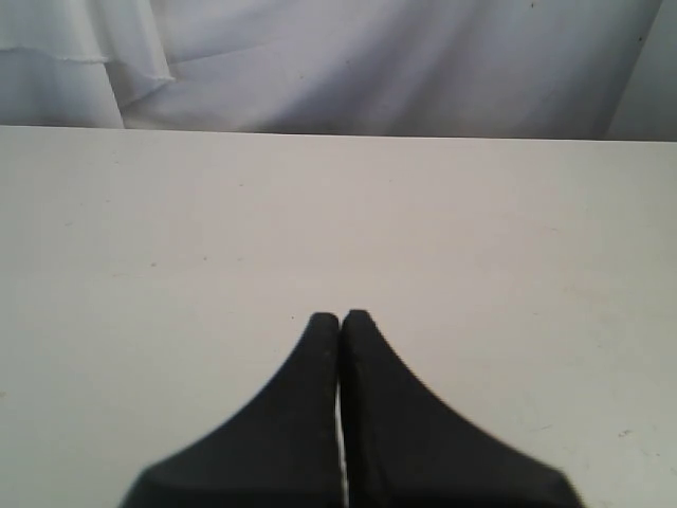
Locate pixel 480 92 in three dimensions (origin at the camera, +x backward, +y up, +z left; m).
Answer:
(-0.877, 0.231, -0.242)

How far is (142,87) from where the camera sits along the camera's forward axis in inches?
33.52

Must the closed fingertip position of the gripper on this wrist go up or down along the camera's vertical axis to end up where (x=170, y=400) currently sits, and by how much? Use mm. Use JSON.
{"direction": "down", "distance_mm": 75}

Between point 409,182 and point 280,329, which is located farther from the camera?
point 409,182

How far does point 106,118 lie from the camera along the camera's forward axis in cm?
83.4

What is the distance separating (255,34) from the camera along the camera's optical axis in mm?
821

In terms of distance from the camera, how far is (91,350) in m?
0.364

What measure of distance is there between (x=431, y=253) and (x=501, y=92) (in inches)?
20.49

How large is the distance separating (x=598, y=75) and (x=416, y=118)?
300mm

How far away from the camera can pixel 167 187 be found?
57.0cm

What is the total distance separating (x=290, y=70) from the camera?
84.5 cm

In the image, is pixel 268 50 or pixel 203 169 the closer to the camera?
pixel 203 169

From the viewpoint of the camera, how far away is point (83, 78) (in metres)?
0.793

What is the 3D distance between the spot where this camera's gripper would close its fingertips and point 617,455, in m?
0.259

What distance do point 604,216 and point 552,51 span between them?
1.414 feet

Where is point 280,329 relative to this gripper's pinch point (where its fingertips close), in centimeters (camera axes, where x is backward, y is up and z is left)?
(-26.2, -4.1, 4.3)

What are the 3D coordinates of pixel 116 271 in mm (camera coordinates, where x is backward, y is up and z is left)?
(-441, -34, 185)

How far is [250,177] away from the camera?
1.948 ft

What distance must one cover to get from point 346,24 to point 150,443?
0.685 meters

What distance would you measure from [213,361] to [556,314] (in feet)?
0.842

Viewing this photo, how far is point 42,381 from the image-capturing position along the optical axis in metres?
0.341

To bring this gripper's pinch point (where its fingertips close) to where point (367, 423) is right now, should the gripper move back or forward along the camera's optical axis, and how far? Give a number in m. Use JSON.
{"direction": "back", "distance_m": 0.048}

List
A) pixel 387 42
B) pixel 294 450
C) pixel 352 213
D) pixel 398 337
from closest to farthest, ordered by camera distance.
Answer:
pixel 294 450 < pixel 398 337 < pixel 352 213 < pixel 387 42

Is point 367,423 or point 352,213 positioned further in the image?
point 352,213

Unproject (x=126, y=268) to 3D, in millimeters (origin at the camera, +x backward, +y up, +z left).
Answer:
(-444, -32, 178)

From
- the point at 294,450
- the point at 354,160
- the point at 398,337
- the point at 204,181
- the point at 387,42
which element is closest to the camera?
the point at 294,450

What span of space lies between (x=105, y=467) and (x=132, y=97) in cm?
70.4
